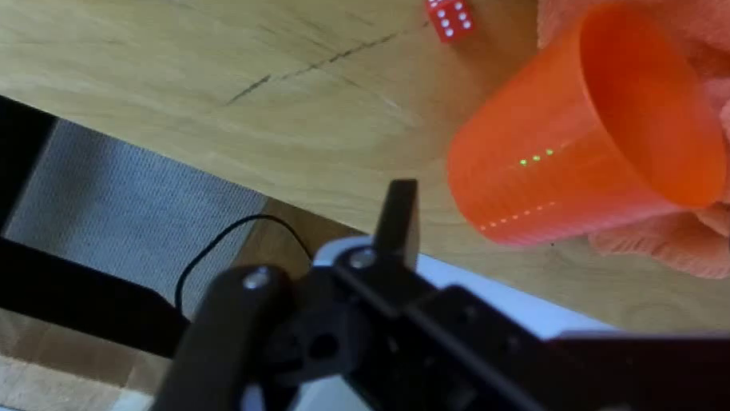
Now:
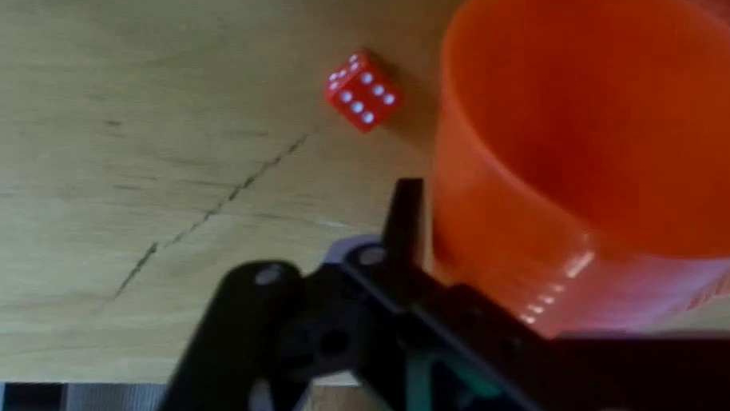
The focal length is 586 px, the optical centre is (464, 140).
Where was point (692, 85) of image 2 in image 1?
[660, 79]
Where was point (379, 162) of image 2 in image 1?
[440, 69]
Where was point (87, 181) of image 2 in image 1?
[244, 16]
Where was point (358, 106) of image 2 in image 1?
[445, 23]
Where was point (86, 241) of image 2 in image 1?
[225, 57]
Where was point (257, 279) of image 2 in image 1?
on the gripper
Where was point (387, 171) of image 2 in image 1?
[443, 78]
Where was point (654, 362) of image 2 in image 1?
on the gripper
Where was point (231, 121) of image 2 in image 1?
[353, 8]
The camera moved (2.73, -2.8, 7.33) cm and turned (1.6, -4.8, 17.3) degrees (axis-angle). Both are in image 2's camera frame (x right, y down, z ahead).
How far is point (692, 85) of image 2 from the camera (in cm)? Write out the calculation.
In image 1: (660, 79)
Lens distortion: small
Without the rotation = (660, 79) rotated by (-1.6, 4.8, -17.3) degrees = (689, 29)
Disparity in y = 29 − 85 = -56 px
Pixels from centre = 29 − 140 = -111 px
Depth = (focal length × move down − pixels from centre × move ahead) / disparity = (586 × (-2.8) − (-111) × 7.33) / (-56) = (-1640.8 − (-813.63)) / (-56) = -827.17 / (-56) = 14.8 cm
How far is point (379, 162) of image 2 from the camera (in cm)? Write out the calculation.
In image 1: (440, 69)
Lens distortion: small
Without the rotation = (440, 69) rotated by (-1.6, 4.8, -17.3) degrees = (471, 88)
Disparity in x = 471 − 379 = 92 px
Pixels from centre = 471 − 464 = 7 px
Depth = (focal length × move right − pixels from centre × move ahead) / disparity = (586 × 2.73 − 7 × 7.33) / 92 = (1599.78 − 51.31) / 92 = 1548.47 / 92 = 16.8 cm
